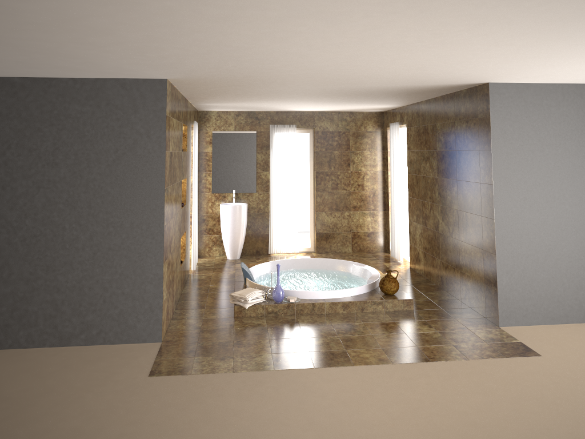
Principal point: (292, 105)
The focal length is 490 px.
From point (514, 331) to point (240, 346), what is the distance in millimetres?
2687

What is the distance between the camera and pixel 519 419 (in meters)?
3.28

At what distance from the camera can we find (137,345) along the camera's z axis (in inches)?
180

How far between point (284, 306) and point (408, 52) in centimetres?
327

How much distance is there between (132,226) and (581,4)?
407cm

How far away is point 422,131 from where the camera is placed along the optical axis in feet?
23.3

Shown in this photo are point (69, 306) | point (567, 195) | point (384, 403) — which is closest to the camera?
point (384, 403)

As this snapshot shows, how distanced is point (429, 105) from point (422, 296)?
2.50 m

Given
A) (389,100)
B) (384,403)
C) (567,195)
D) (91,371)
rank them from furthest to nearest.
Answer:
(389,100) → (567,195) → (91,371) → (384,403)

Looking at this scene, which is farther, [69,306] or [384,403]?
[69,306]

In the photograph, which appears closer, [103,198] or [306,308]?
[103,198]

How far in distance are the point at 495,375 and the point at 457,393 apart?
1.59 ft

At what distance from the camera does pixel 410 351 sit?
4.39 m

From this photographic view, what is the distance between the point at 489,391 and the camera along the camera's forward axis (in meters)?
3.67

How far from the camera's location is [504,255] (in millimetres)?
5078

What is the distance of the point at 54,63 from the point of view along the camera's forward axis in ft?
13.2

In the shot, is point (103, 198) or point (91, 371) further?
point (103, 198)

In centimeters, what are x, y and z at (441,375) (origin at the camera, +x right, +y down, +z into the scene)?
(119, 215, 393)

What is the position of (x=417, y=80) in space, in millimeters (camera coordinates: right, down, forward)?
(1294, -258, 5094)

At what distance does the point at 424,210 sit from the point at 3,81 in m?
5.45

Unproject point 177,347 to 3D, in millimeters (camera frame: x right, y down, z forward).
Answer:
(-1045, 2207, 4506)

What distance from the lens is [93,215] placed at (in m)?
4.68

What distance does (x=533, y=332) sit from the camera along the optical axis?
15.9ft
